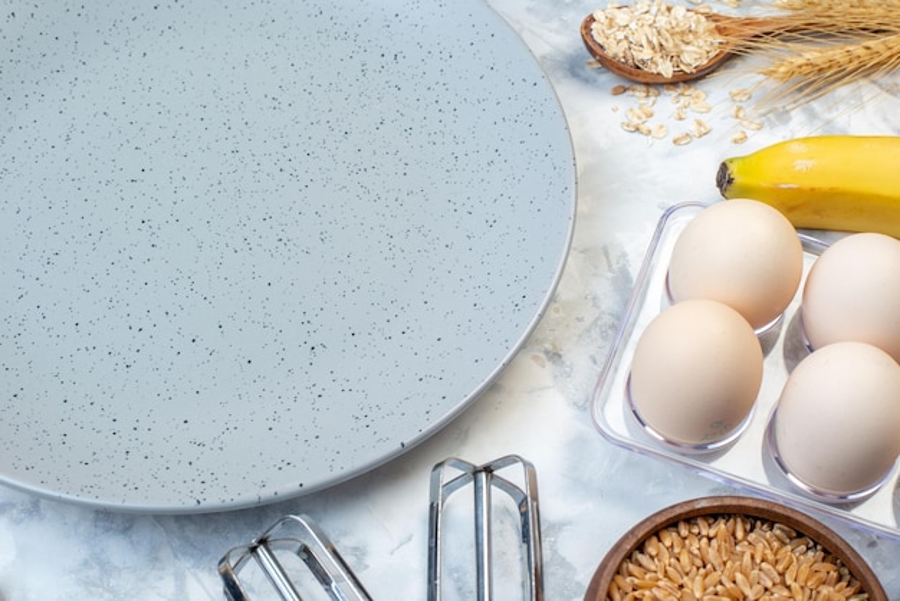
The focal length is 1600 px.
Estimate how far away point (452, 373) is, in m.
0.600
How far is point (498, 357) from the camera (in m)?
0.596
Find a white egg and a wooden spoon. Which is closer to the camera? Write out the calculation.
White egg: at (696, 373), depth ≈ 55.5 cm
Wooden spoon: at (725, 53), depth ≈ 70.0 cm
Compare the depths: 55.5 < 70.0
Closer to the camera: white egg
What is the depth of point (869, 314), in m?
0.567
